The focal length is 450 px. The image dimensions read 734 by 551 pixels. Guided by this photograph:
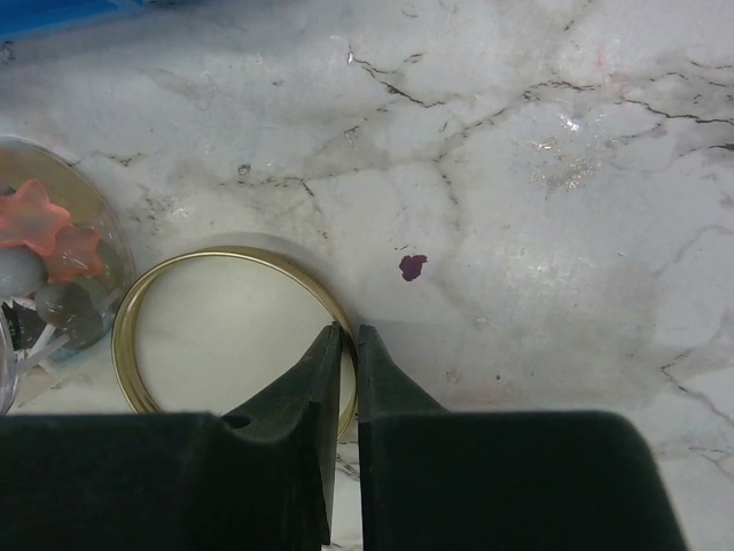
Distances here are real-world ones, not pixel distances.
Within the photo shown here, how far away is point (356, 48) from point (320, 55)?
0.010 meters

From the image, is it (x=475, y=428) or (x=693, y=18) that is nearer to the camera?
(x=475, y=428)

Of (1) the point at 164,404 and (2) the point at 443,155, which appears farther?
(1) the point at 164,404

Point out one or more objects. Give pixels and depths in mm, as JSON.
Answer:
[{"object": "gold lid", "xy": [229, 333], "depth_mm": 157}]

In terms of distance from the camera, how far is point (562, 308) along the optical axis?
0.142 metres

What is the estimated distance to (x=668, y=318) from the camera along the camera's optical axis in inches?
5.50

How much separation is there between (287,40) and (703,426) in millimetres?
181

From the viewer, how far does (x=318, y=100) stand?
0.130 metres

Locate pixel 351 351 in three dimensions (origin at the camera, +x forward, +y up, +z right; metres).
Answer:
(0.149, -0.024, -0.006)

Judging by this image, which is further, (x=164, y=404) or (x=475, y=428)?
(x=164, y=404)

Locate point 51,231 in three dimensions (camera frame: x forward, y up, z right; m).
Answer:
(0.131, 0.014, -0.094)

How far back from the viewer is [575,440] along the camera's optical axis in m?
0.032

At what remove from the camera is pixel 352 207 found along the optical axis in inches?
5.46

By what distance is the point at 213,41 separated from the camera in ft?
0.418

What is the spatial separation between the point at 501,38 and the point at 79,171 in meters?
0.135

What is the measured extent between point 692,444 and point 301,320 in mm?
141

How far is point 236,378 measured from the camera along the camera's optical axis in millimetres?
163

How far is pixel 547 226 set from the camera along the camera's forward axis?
135 millimetres
